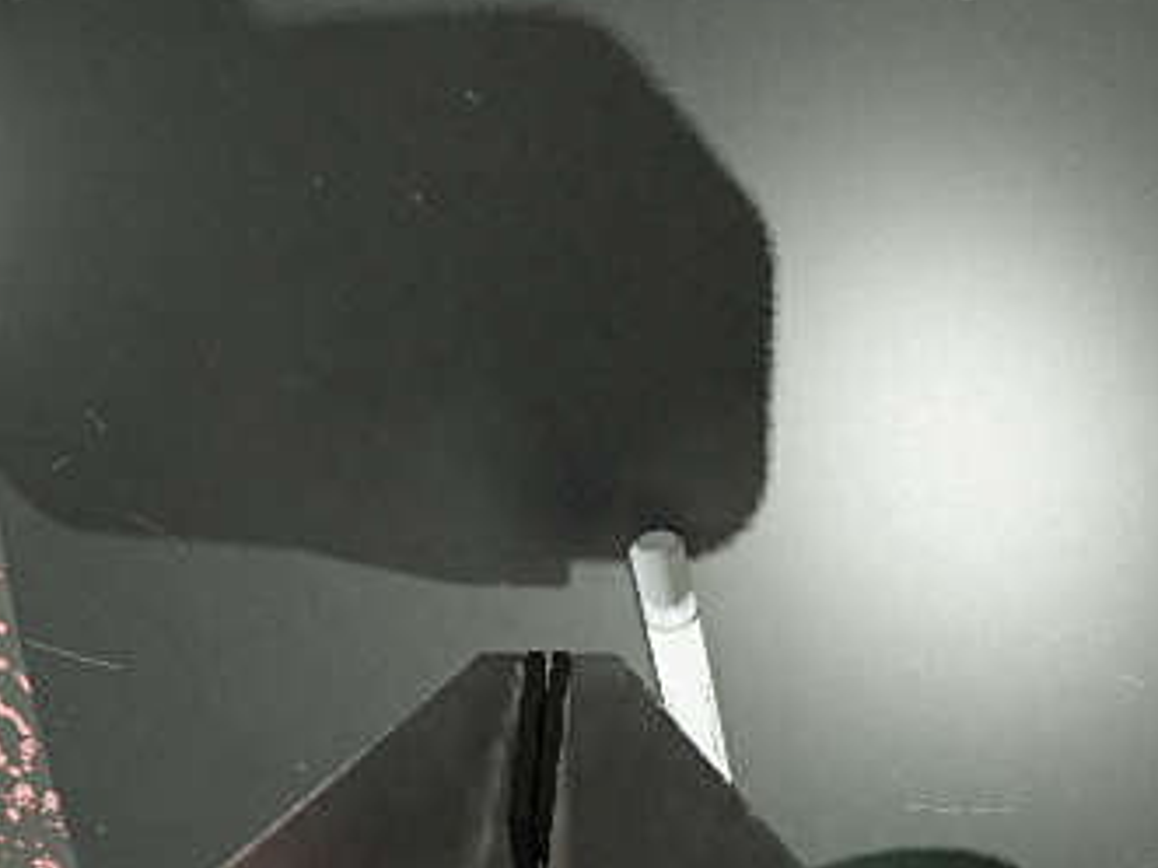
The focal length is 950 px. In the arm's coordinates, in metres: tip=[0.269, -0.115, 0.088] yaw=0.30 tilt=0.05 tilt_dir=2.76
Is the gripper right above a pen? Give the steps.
Pen: at (676, 638)
Where the gripper would land: (565, 601)
Offset right in the image ≈ 0.016 m
Offset up in the image ≈ -0.002 m
Image right, in the arm's axes = (cos(yaw), sin(yaw)) = (cos(0.30), sin(0.30)) = (0.955, 0.296)
Image up, in the arm's axes = (-sin(yaw), cos(yaw)) = (-0.296, 0.955)
Move = offset right × image right + offset up × image up = 0.016 × (0.955, 0.296) + (-0.002) × (-0.296, 0.955) = (0.016, 0.003) m
New position = tip + move = (0.269, -0.115) + (0.016, 0.003) = (0.285, -0.112) m
Distance to move = √(0.016² + 0.003²) = 0.016 m
Lined up (within 0.02 m)? 0.016 < 0.02, so yes
